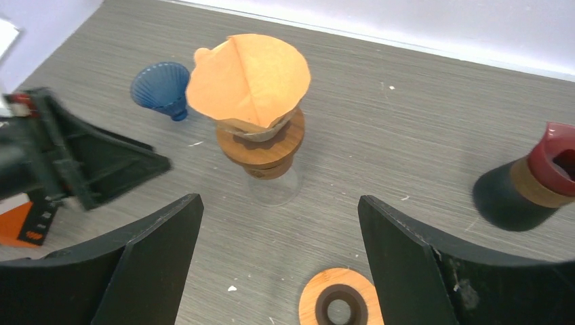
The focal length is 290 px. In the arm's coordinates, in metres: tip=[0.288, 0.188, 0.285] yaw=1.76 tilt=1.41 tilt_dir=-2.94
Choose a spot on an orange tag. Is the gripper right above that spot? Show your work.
Orange tag: at (24, 224)
Going straight down, the gripper lands at: (299, 286)
Gap right in the image: about -0.376 m
Gap up in the image: about 0.077 m
Image right, in the arm's axes = (cos(yaw), sin(yaw)) = (cos(1.76), sin(1.76)) = (-0.188, 0.982)
Image up, in the arm's axes = (-sin(yaw), cos(yaw)) = (-0.982, -0.188)
Move = gap right * image right + gap up * image up = -0.376 * (-0.188, 0.982) + 0.077 * (-0.982, -0.188) = (-0.005, -0.384) m
Goal = tip + move = (0.288, 0.188) + (-0.005, -0.384) = (0.283, -0.196) m
Length of the move = sqrt((-0.005)^2 + (-0.384)^2) = 0.384 m
Lined up (within 0.02 m)? 0.384 >= 0.02, so no
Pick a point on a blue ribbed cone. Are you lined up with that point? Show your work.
Blue ribbed cone: at (161, 87)
Going straight down, the gripper lands at: (299, 286)
Gap right in the image: about -0.215 m
Gap up in the image: about 0.299 m
Image right, in the arm's axes = (cos(yaw), sin(yaw)) = (cos(1.76), sin(1.76)) = (-0.188, 0.982)
Image up, in the arm's axes = (-sin(yaw), cos(yaw)) = (-0.982, -0.188)
Move = gap right * image right + gap up * image up = -0.215 * (-0.188, 0.982) + 0.299 * (-0.982, -0.188) = (-0.253, -0.267) m
Goal = tip + move = (0.288, 0.188) + (-0.253, -0.267) = (0.035, -0.079) m
Length of the move = sqrt((-0.253)^2 + (-0.267)^2) = 0.368 m
Lined up (within 0.02 m)? 0.368 >= 0.02, so no
